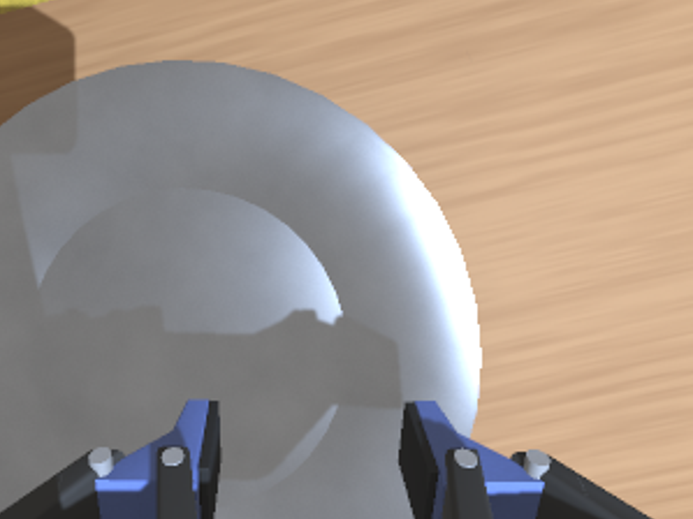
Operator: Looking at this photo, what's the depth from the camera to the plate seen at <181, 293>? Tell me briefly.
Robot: I'd say 8.2 inches.
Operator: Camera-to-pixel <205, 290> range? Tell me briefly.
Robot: 8.2 inches or so.
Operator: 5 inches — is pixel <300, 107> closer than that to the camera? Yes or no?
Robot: no
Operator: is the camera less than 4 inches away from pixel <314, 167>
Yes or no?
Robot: no
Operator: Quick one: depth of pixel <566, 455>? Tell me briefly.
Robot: Somewhere near 9.1 inches.
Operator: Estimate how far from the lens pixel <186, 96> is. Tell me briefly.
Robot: I'd estimate 7.5 inches.
